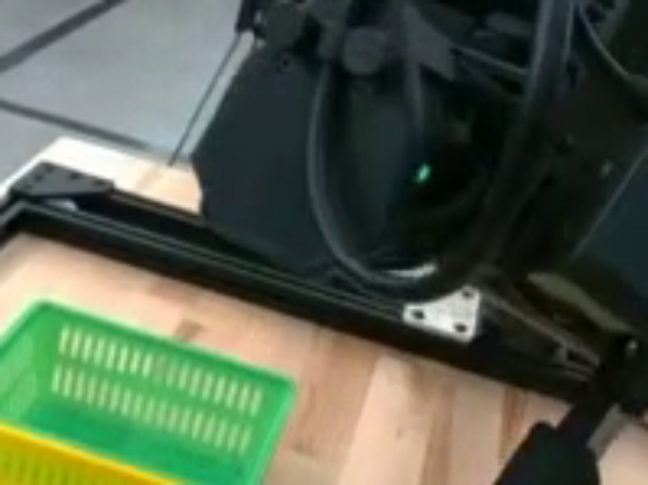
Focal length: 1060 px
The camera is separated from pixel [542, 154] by 287 millimetres.
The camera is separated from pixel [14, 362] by 544 millimetres.
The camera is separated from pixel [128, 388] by 577 millimetres.
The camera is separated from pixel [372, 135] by 287 millimetres.
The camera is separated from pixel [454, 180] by 294 millimetres.
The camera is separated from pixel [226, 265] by 751 millimetres.
